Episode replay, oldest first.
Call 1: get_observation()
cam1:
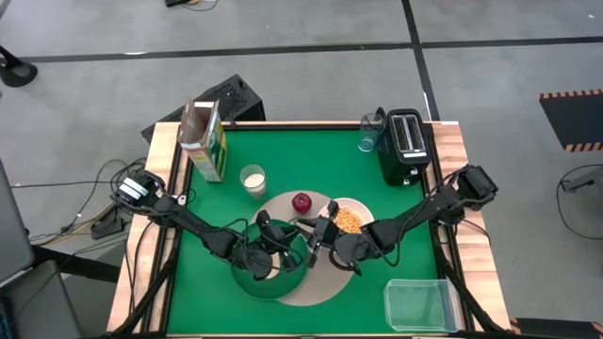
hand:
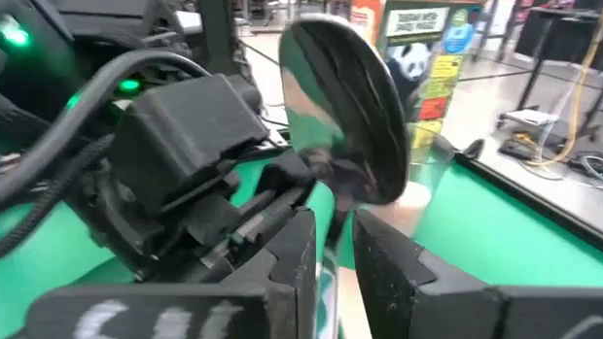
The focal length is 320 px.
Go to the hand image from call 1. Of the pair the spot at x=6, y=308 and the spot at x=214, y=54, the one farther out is the spot at x=214, y=54.
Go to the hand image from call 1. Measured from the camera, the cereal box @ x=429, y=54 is 42.2 cm away.
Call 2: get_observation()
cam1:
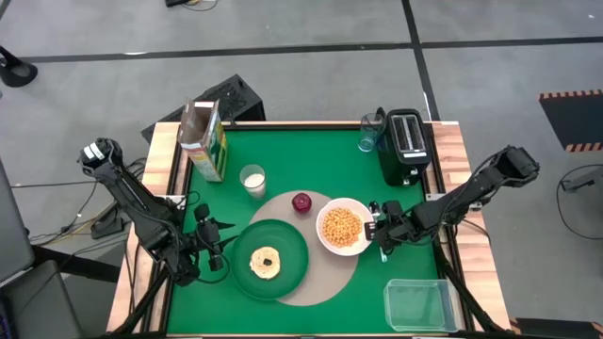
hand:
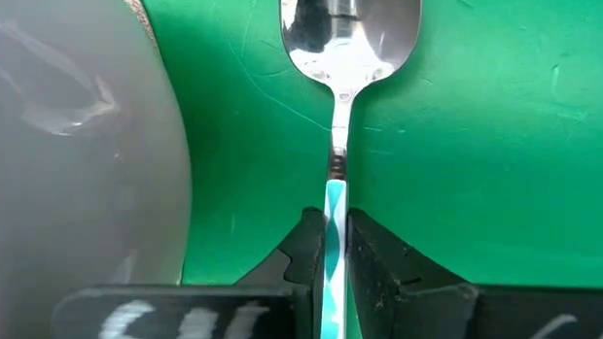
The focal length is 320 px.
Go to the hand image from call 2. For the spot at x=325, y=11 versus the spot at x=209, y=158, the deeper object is the spot at x=209, y=158.
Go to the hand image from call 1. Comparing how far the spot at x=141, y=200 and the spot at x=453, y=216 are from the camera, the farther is the spot at x=453, y=216.
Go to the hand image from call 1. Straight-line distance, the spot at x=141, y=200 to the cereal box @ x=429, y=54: 41.5 cm.
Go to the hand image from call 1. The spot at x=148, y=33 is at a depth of 19.0 cm.
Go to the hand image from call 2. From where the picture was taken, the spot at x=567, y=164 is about 9.9 cm away.
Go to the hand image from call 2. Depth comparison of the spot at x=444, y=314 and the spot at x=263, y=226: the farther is the spot at x=263, y=226.
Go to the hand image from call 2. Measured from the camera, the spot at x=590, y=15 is 9.2 cm away.
